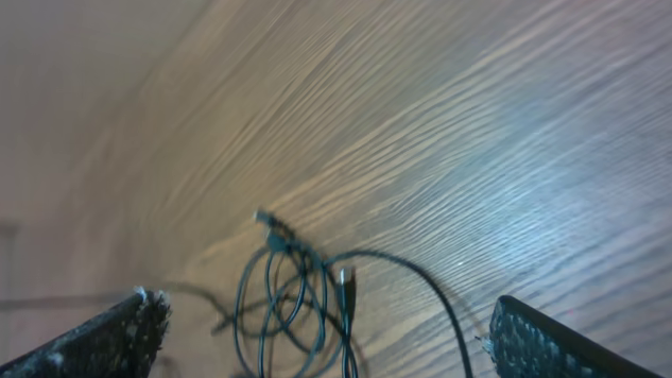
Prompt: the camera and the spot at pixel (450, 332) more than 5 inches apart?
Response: Yes.

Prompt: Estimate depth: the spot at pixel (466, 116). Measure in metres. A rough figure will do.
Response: Around 0.28 metres.

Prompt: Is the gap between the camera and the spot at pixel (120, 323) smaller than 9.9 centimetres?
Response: Yes.

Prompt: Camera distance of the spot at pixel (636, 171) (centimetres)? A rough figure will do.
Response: Around 22 centimetres.

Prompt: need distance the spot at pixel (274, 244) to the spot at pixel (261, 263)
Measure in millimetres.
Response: Around 28 millimetres.

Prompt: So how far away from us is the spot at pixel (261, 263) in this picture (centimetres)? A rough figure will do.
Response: Around 38 centimetres.

